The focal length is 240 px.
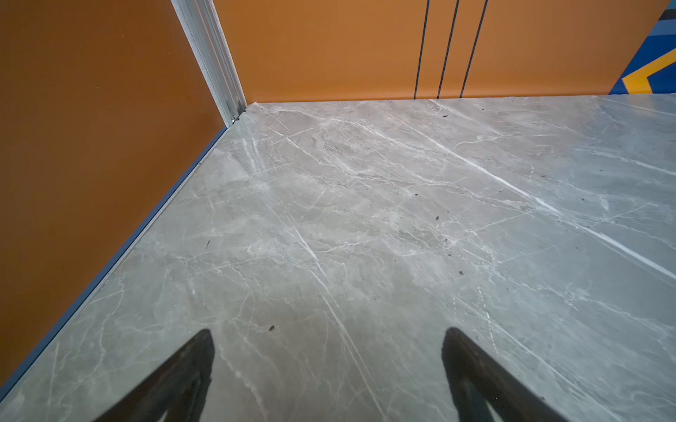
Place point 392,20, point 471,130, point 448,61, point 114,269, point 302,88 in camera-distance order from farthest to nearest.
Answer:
point 302,88 → point 448,61 → point 392,20 → point 471,130 → point 114,269

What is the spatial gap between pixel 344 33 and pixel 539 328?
0.40m

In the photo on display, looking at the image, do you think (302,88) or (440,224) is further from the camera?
(302,88)

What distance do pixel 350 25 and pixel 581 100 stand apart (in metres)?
0.34

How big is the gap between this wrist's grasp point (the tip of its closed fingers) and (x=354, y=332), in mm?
79

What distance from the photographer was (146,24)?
0.30 meters

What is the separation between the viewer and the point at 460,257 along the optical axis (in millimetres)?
194

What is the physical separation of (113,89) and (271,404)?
0.34 meters

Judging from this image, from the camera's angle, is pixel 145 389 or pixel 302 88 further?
pixel 302 88

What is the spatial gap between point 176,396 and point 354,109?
381mm

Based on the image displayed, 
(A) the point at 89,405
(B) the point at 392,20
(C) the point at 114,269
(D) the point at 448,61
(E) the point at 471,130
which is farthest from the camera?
(D) the point at 448,61

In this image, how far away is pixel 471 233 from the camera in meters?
0.21

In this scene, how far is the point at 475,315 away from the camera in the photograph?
16.4cm

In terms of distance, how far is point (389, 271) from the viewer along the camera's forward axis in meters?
0.19

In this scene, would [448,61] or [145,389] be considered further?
[448,61]

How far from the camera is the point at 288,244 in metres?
0.22

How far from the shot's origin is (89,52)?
0.25 m

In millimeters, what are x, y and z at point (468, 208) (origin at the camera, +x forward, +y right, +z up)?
(226, 130, -1)

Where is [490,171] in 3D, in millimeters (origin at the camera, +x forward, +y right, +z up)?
(255, 172, 36)

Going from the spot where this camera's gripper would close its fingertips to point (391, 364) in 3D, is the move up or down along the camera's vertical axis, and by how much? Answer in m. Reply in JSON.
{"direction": "down", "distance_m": 0.042}

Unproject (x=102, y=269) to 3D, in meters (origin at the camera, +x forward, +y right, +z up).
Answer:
(0.259, -0.251, -0.063)

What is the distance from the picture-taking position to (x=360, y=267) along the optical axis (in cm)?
19.7

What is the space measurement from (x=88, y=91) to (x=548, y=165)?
49.1cm

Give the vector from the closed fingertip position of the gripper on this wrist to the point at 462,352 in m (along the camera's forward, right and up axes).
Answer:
(-0.011, 0.047, 0.003)

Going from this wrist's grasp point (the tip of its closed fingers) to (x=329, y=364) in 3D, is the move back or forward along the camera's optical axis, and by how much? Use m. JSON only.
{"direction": "forward", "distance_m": 0.060}

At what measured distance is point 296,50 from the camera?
393 millimetres

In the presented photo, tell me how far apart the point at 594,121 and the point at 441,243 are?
0.912ft
